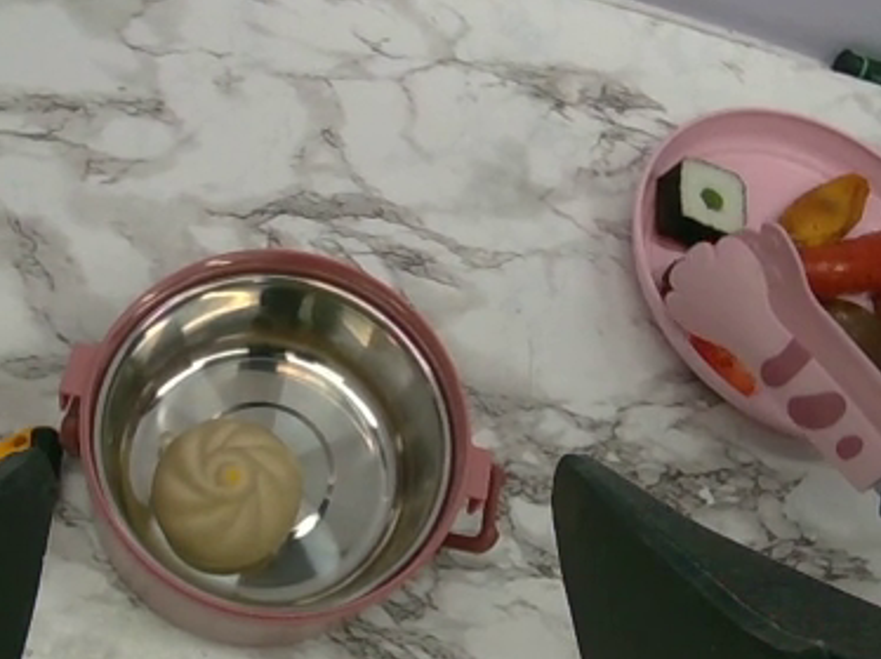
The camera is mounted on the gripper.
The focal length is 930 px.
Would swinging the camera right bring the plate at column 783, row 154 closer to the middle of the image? yes
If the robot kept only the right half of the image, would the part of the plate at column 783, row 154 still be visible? yes
